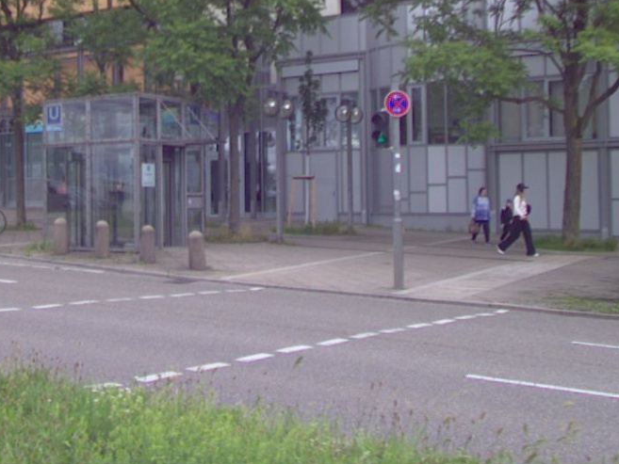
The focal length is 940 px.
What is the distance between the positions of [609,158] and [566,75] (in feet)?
9.15

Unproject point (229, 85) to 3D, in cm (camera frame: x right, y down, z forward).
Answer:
(-199, -351, 2296)

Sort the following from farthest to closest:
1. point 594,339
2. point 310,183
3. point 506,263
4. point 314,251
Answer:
point 310,183 > point 314,251 > point 506,263 > point 594,339

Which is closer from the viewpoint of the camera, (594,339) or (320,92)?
(594,339)

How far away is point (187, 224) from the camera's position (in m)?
22.2

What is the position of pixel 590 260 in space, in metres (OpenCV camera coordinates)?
(6.23, 0.58, 22.51)

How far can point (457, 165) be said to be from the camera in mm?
31497

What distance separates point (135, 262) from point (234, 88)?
24.8ft

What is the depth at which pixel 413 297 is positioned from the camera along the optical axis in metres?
15.0

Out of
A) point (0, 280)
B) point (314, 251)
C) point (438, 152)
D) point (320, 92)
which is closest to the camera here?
point (0, 280)

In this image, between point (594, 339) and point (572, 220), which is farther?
point (572, 220)

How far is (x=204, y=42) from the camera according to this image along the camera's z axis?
22120mm

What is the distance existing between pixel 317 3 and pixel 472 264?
25.3ft

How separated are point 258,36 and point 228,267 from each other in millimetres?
7261

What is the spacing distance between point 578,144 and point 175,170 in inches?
424

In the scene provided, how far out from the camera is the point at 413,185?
31.9m

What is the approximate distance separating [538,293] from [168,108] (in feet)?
36.2

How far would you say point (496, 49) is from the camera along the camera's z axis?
2567cm

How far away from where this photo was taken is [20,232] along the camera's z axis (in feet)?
94.3

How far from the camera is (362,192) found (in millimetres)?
33558

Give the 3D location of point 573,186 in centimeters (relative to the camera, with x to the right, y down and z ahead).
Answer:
(800, -140, 3050)

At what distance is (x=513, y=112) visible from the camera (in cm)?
3139

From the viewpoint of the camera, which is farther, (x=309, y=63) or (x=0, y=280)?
(x=309, y=63)
